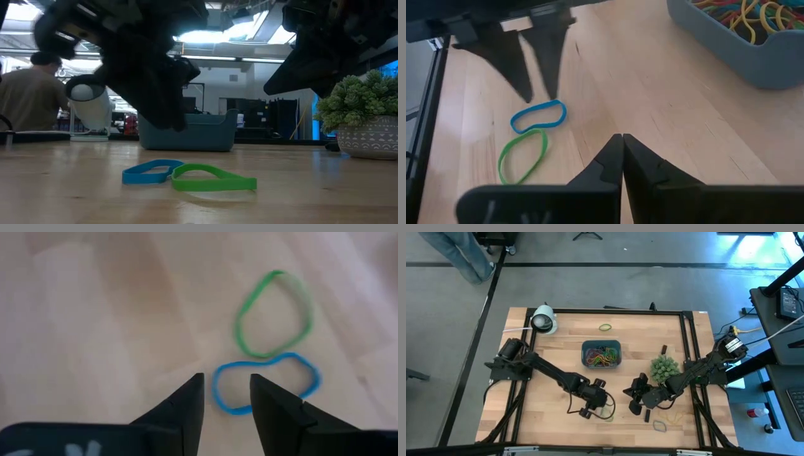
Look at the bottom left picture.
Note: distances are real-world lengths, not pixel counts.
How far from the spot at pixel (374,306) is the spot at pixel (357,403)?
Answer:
Estimated: 7.0 centimeters.
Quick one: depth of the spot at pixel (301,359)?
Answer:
Somewhere near 14.0 centimeters.
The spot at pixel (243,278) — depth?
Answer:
I'd say 15.6 centimeters.
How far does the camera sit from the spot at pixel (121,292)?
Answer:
Its depth is about 16.0 centimeters.
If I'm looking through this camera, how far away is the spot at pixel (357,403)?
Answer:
It's about 13.4 centimeters away.
